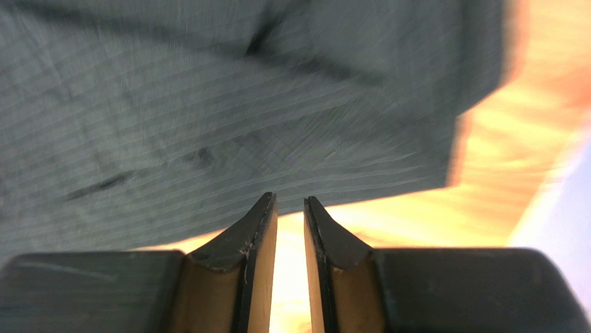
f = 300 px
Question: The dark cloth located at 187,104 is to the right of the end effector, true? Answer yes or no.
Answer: No

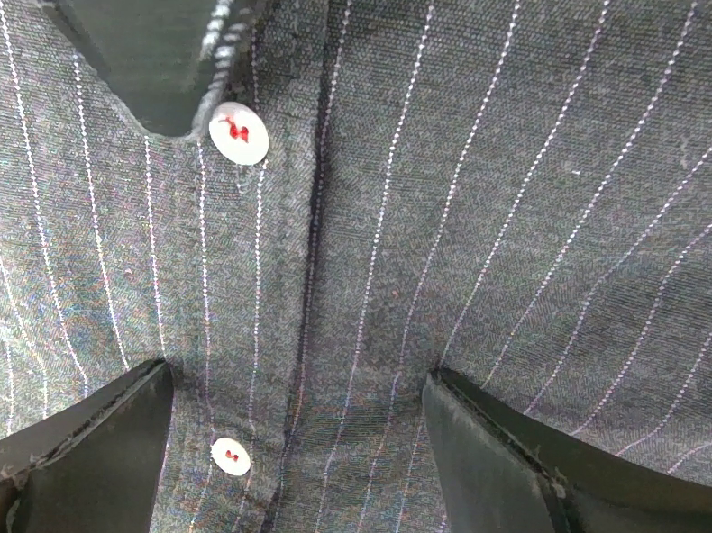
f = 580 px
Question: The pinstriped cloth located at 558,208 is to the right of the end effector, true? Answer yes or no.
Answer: Yes

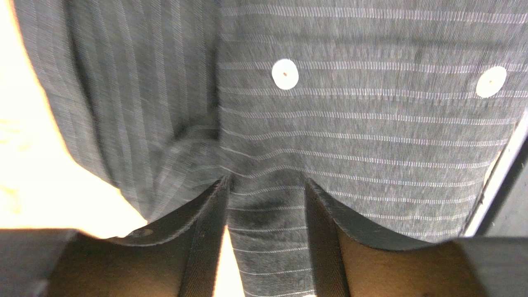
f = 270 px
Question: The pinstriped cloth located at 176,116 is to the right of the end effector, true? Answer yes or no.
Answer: No

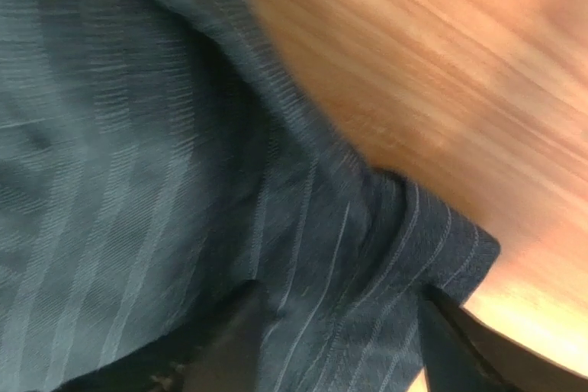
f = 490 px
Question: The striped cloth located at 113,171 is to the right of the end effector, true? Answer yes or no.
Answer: No

